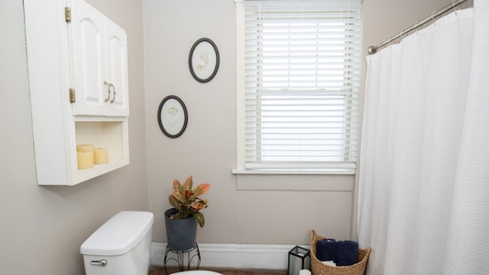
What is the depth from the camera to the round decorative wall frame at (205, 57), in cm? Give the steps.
Edges: (204, 37), (204, 83)
Physical span across the line of sight ≈ 37.4 cm
Apparent span = 83 − 37 = 46 px
Focal length ≈ 260 px
Distance from the camera = focal length × physical span ÷ apparent span = 260 × 37.4 ÷ 46 = 211.4 cm
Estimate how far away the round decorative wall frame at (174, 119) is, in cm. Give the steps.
Edges: (173, 95), (173, 139)
Physical span across the line of sight ≈ 36.8 cm
Apparent span = 139 − 95 = 44 px
Distance from the camera = focal length × physical span ÷ apparent span = 260 × 36.8 ÷ 44 = 217.5 cm
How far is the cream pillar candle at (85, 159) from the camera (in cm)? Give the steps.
Edges: (85, 151), (85, 169)
Physical span across the line of sight ≈ 8.0 cm
Apparent span = 169 − 151 = 18 px
Distance from the camera = focal length × physical span ÷ apparent span = 260 × 8.0 ÷ 18 = 115.6 cm
